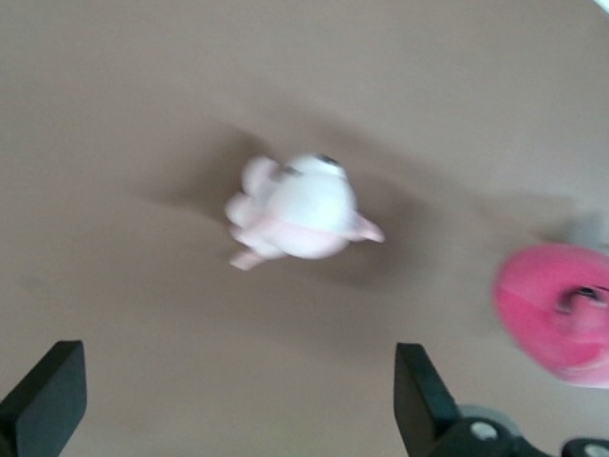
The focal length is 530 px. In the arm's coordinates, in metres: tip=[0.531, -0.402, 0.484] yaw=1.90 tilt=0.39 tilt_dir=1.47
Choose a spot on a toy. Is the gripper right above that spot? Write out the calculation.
Toy: at (293, 209)
Where the gripper would land: (117, 135)
Error right in the image ≈ 0.159 m
Error up in the image ≈ -0.067 m
Image right, in the arm's axes = (cos(yaw), sin(yaw)) = (cos(1.90), sin(1.90)) = (-0.323, 0.946)
Image up, in the arm's axes = (-sin(yaw), cos(yaw)) = (-0.946, -0.323)
Move = error right × image right + error up × image up = 0.159 × (-0.323, 0.946) + (-0.067) × (-0.946, -0.323) = (0.012, 0.172) m
Target = tip + move = (0.531, -0.402) + (0.012, 0.172) = (0.543, -0.230) m
Distance to move = √(0.012² + 0.172²) = 0.172 m
Lined up (within 0.02 m)? 0.172 ≥ 0.02, so no
